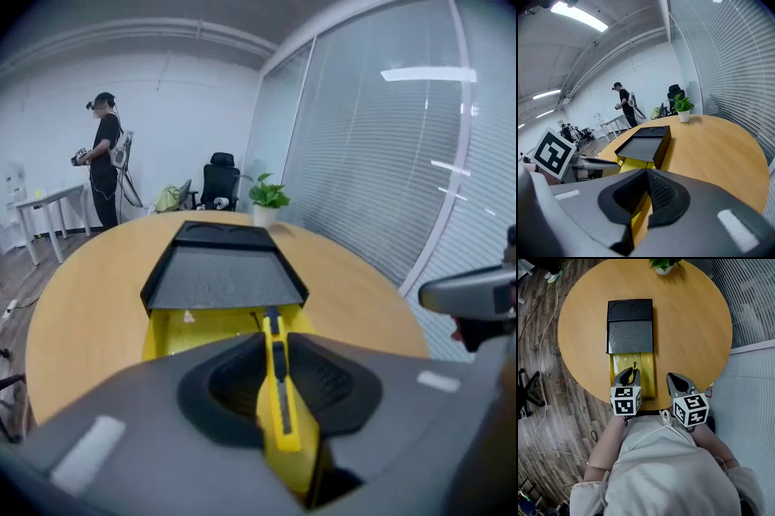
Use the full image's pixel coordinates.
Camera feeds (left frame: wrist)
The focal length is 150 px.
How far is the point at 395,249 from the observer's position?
1.556 feet

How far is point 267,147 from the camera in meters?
1.352

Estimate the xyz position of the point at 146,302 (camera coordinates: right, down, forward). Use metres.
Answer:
(-0.123, 0.049, 0.145)

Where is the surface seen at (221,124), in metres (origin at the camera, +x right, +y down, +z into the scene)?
(-0.558, -1.881, 1.724)

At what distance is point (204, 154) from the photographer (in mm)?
1888

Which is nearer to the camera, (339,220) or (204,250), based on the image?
(204,250)

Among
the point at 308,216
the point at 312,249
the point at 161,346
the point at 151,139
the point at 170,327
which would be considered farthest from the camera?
the point at 151,139

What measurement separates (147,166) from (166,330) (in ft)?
8.119

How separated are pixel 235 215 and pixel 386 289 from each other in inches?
28.60

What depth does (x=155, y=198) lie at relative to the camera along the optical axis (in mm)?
1958

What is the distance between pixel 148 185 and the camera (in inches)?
71.61

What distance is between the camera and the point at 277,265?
0.271 metres

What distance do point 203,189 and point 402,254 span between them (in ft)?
7.942

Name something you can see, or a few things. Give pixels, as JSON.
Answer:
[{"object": "utility knife", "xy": [275, 388]}]

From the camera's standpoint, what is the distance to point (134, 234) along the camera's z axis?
410 mm

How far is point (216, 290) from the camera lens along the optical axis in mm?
190

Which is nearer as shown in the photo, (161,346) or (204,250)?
(161,346)

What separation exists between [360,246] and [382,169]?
0.372 meters
